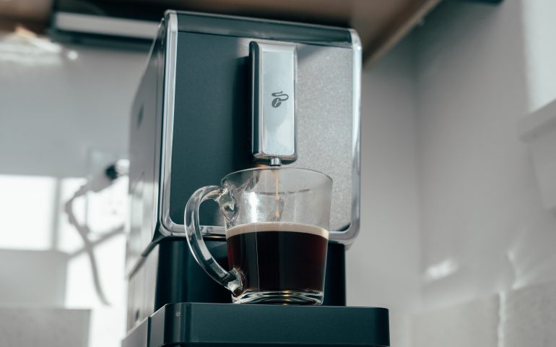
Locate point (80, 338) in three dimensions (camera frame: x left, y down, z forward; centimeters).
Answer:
(34, 28, 136)

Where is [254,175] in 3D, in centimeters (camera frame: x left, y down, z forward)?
(2, 0, 82)

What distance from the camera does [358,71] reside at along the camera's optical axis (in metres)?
1.01

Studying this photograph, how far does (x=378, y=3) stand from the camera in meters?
1.31

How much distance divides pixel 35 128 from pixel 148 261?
0.56 m

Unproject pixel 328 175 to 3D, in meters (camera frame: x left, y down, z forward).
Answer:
(-0.06, 0.00, 0.97)

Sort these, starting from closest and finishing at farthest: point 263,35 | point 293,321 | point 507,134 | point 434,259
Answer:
point 293,321
point 263,35
point 507,134
point 434,259

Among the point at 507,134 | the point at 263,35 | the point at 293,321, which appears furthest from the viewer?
the point at 507,134

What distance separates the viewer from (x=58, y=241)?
1414mm

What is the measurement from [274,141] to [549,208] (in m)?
0.44

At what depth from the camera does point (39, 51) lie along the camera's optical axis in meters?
1.47

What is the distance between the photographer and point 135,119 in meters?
1.22

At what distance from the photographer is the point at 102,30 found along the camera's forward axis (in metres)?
1.42

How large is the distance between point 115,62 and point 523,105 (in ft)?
2.49

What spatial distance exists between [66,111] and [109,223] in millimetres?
223

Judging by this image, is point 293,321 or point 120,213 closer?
point 293,321

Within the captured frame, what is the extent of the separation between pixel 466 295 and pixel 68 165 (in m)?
0.75

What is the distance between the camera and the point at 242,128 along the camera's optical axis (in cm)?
95

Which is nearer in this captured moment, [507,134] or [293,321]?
[293,321]

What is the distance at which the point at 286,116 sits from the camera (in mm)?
928

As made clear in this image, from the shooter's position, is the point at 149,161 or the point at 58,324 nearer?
the point at 149,161

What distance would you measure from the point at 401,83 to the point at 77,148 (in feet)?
2.17

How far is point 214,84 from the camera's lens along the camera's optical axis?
950 millimetres
